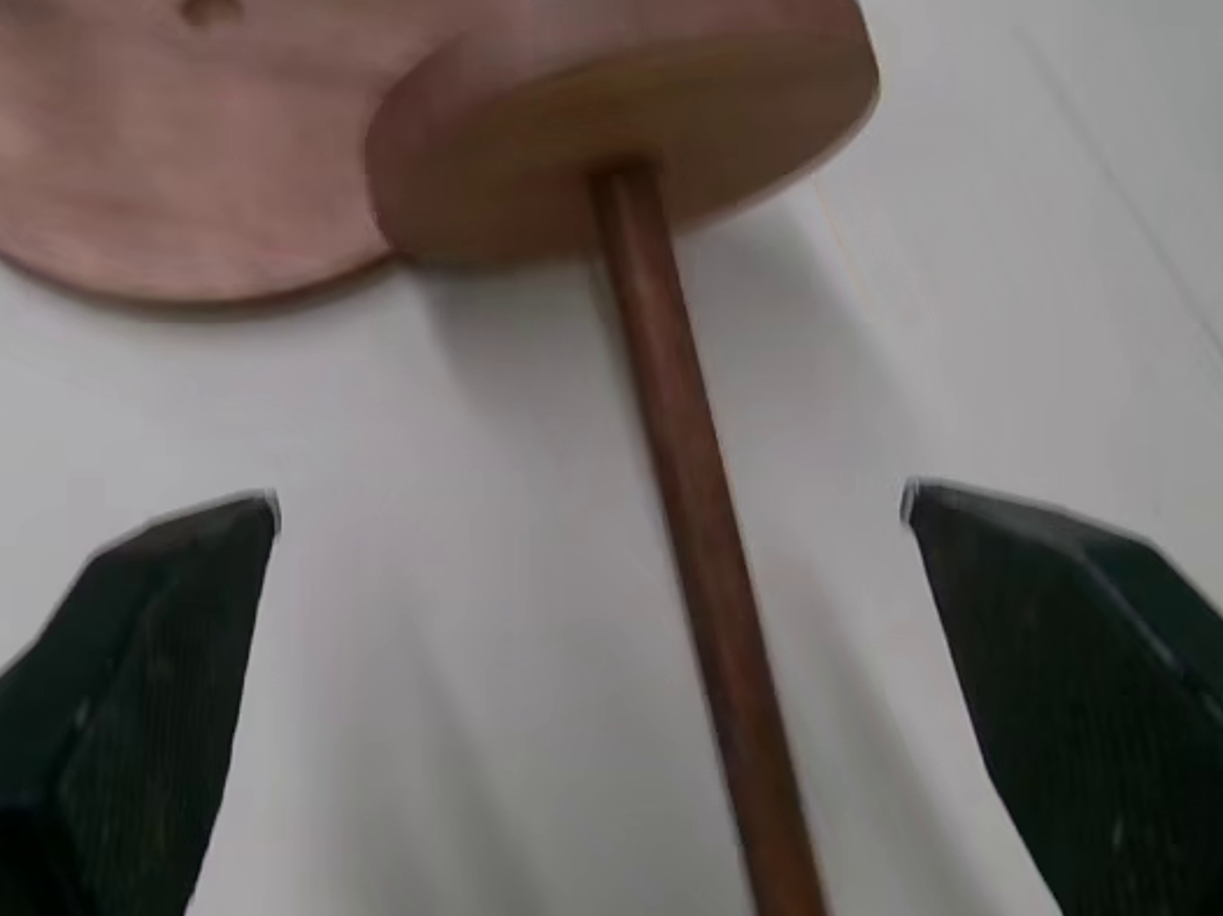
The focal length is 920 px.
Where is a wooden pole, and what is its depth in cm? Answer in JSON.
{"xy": [624, 191], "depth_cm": 16.1}
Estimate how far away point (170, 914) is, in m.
0.071
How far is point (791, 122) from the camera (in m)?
0.158
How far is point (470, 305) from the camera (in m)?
0.204
